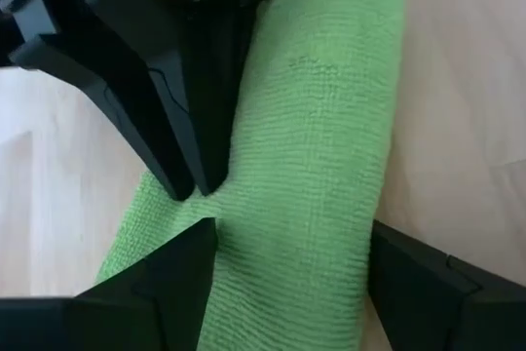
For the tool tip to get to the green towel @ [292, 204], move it 0.0 inches to the right, 0.6 inches up and 0.4 inches back.
